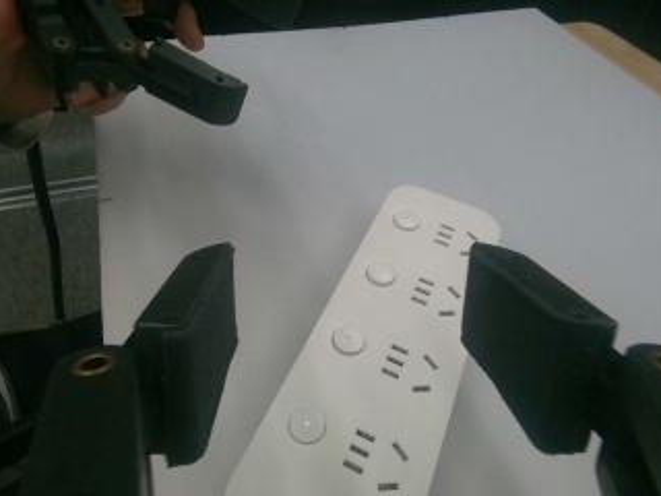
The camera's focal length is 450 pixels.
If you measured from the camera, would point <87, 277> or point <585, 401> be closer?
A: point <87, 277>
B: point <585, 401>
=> B
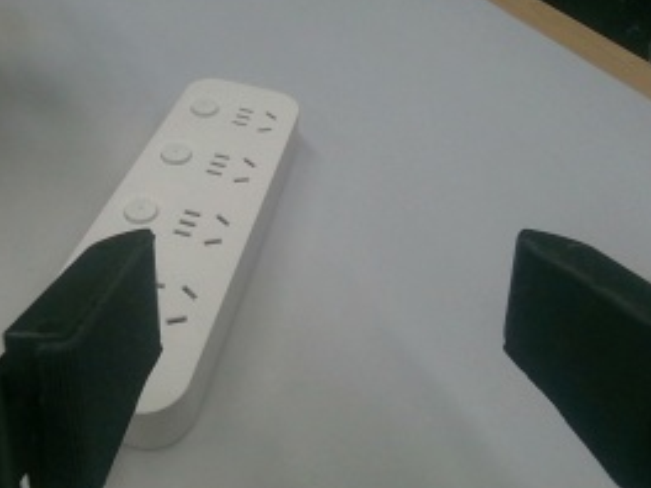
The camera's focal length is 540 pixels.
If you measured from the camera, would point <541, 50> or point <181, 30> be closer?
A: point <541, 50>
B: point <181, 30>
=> B
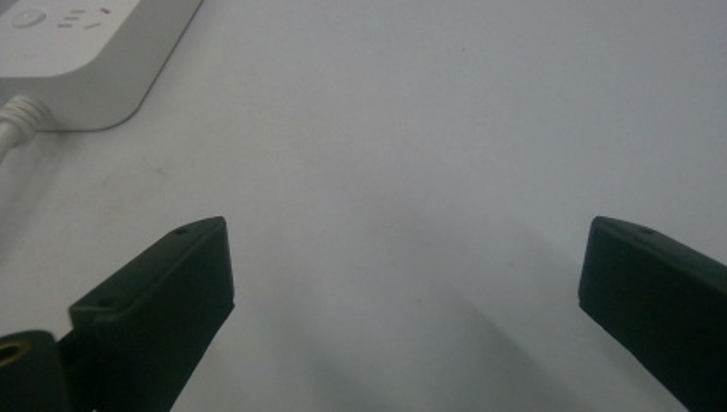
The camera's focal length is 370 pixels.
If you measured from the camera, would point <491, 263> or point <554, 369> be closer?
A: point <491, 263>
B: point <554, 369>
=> B
